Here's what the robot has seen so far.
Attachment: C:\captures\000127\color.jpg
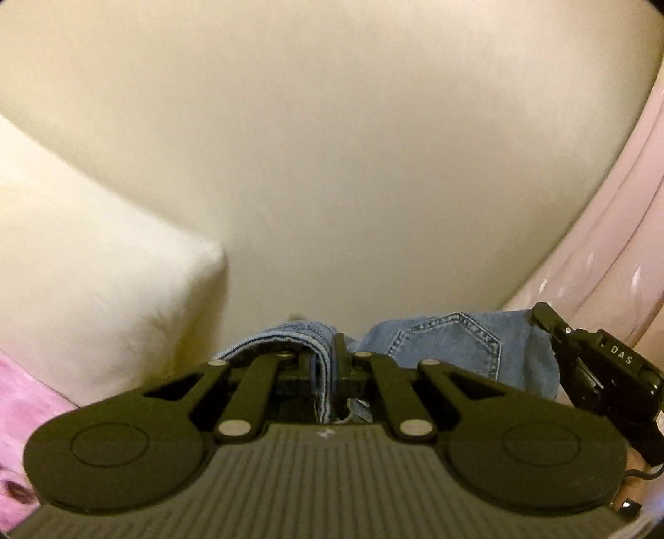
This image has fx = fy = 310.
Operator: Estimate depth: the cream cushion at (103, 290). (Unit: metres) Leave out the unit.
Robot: 0.303
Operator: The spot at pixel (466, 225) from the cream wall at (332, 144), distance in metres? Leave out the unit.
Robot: 0.268
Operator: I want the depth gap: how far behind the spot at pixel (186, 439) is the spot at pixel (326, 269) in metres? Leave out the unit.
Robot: 0.449
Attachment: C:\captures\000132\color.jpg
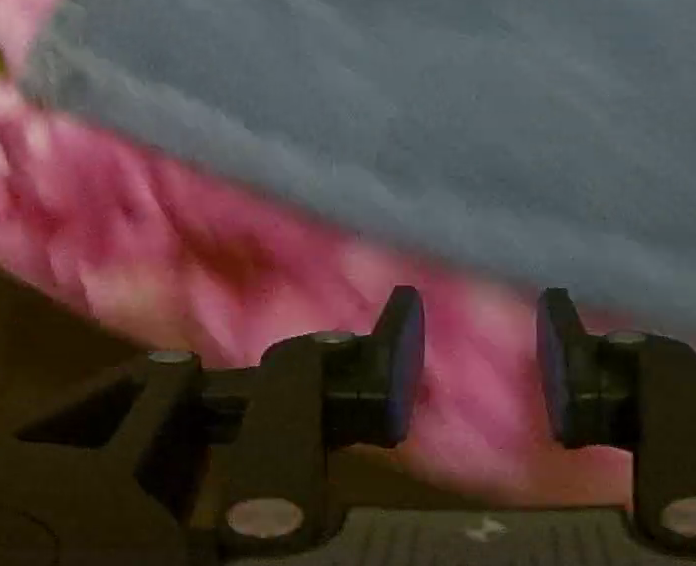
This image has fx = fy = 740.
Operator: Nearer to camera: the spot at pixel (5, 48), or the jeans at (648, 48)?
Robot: jeans at (648, 48)
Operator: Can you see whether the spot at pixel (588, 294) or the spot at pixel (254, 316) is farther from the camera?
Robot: spot at pixel (254, 316)
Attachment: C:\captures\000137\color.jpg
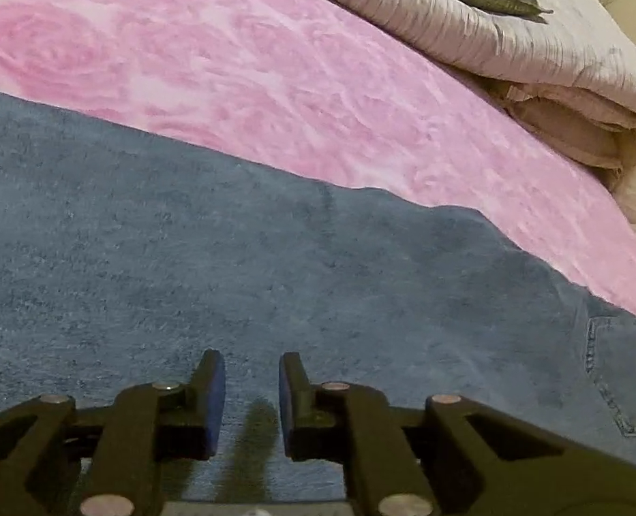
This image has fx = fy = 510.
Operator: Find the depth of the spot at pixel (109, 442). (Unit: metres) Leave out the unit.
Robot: 0.076
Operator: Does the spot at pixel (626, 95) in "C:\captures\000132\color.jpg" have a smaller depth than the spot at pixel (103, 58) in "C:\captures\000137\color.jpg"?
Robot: Yes
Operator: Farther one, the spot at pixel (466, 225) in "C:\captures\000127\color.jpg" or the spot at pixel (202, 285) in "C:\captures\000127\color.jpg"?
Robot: spot at pixel (466, 225) in "C:\captures\000127\color.jpg"
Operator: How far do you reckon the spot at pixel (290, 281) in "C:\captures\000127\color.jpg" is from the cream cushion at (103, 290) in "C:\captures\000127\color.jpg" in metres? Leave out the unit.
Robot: 0.292
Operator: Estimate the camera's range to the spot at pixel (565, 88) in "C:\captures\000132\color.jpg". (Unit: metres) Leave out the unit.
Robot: 0.185
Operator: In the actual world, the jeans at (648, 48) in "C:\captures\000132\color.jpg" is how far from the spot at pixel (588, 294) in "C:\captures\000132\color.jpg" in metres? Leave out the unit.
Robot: 0.069
